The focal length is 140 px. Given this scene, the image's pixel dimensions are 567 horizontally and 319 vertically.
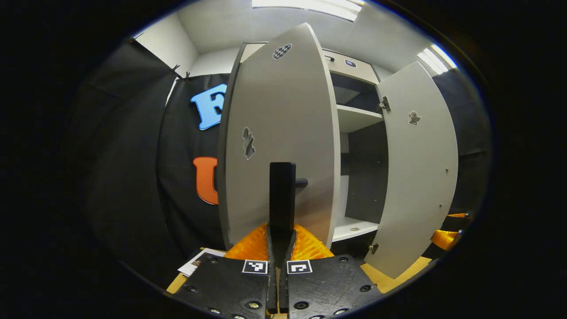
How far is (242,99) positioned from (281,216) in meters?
0.26

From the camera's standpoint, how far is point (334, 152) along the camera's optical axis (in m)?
0.13

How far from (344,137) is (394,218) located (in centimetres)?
45.6

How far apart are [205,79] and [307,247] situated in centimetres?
108.4

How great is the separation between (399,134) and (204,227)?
0.96m

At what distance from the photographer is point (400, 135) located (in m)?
0.31

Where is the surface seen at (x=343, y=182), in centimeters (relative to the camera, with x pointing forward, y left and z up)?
(61.6, -28.9, -11.2)

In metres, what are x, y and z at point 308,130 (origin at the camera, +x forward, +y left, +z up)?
(0.148, -0.028, 0.038)

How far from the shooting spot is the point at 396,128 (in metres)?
0.32

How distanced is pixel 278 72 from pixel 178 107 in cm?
79.5

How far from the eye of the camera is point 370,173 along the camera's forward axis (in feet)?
1.56

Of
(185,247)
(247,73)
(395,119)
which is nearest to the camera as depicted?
(247,73)

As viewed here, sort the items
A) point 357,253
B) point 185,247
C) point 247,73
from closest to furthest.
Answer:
point 247,73
point 357,253
point 185,247

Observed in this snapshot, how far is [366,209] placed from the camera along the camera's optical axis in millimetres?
472

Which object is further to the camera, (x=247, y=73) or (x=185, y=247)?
(x=185, y=247)

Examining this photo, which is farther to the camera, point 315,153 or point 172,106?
point 172,106

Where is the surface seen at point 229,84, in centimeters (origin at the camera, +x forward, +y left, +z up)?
(28.7, 13.1, 21.7)

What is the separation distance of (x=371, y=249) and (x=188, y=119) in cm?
114.3

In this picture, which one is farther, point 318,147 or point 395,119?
point 395,119

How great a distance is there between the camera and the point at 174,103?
617 mm

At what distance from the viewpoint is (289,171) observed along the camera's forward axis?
0.12 m

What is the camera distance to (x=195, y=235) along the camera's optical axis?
572mm

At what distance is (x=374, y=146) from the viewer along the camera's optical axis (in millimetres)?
450
